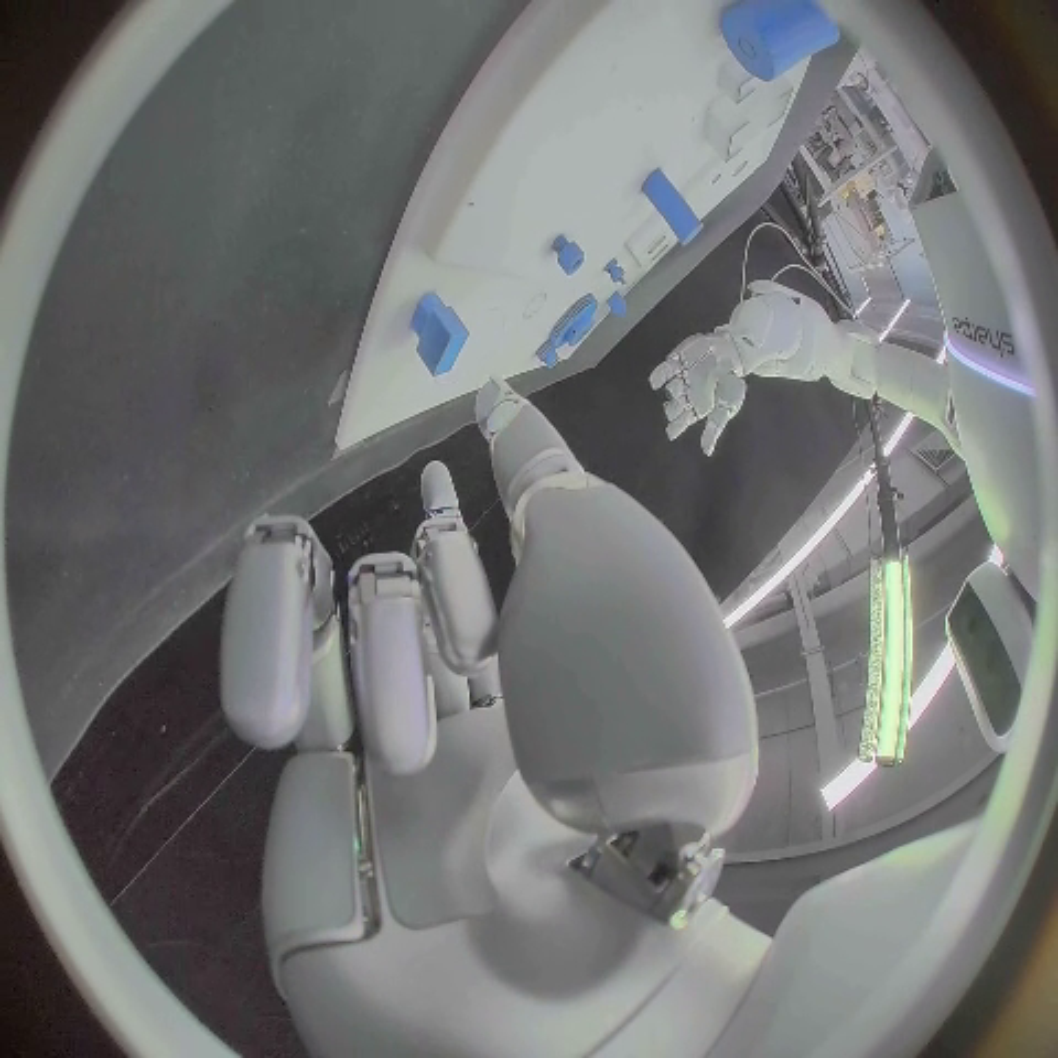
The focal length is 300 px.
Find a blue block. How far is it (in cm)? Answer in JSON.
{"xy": [439, 329], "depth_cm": 11.4}
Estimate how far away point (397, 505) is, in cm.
75.6
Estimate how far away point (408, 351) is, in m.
0.140
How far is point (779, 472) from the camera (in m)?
1.013
